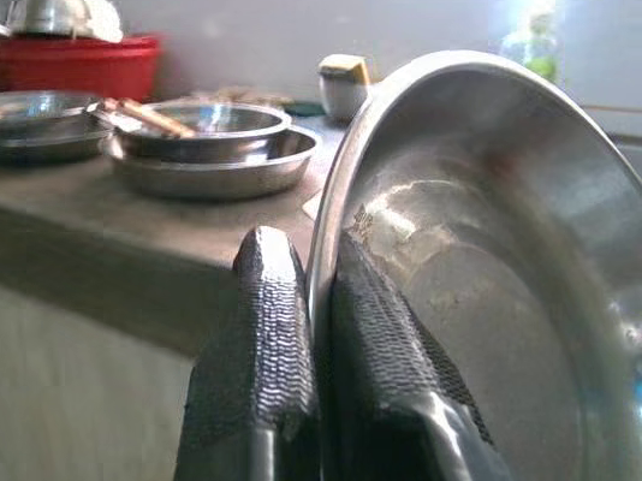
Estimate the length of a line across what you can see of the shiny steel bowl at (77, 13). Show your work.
Actual span ≈ 15.8 cm
Edges: (10, 7), (119, 17)
Span in pixels = √((119 − 10)² + (17 − 7)²) = 109 px
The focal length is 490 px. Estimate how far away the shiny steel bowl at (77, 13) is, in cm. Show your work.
Distance = focal length × actual span / span in pixels = 490 × 15.8 / 109 = 71.0 cm
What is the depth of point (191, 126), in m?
0.46
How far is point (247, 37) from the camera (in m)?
0.83
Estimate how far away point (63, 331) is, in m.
0.41
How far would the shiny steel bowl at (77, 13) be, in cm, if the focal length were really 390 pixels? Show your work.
Distance = focal length × actual span / span in pixels = 390 × 15.8 / 109 = 56.5 cm
